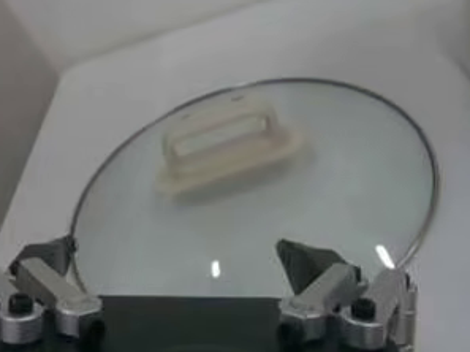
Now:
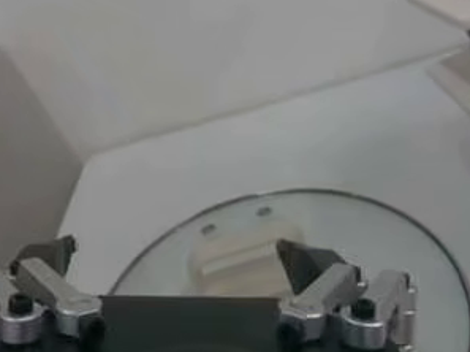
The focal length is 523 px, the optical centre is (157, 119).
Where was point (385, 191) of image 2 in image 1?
[358, 76]
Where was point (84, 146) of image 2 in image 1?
[60, 57]
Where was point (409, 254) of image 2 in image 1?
[380, 135]
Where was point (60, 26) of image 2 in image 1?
out of view
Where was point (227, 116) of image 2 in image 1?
[203, 21]
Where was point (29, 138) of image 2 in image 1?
[4, 51]
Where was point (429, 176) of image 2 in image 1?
[402, 60]
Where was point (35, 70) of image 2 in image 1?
out of view
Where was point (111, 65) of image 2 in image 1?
out of view
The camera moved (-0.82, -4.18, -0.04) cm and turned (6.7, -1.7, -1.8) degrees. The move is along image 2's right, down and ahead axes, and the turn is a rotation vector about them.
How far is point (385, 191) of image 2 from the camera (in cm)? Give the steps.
In image 1: (358, 76)
Lens distortion: small
With the camera's turn undone = (358, 76) rotated by (-6.7, 1.7, 1.8) degrees = (376, 144)
Parallax in y = 144 - 191 = -47 px
Pixels from centre = 144 - 119 = 25 px
Depth = (focal length * move down - pixels from centre * move ahead) / parallax = (523 * (-4.18) - 25 * (-0.04)) / (-47) = (-2186.14 - (-1)) / (-47) = -2185.14 / (-47) = 46.5 cm
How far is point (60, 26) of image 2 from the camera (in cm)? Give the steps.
In image 1: out of view, so can't triangulate
Depth ≈ 67.2 cm
